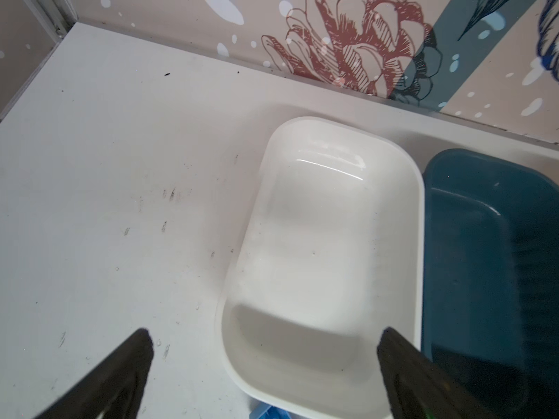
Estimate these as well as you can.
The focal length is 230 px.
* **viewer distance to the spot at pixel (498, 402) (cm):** 25.2
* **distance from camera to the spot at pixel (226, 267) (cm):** 25.6
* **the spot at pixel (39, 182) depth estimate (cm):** 25.4
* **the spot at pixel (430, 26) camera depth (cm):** 31.0
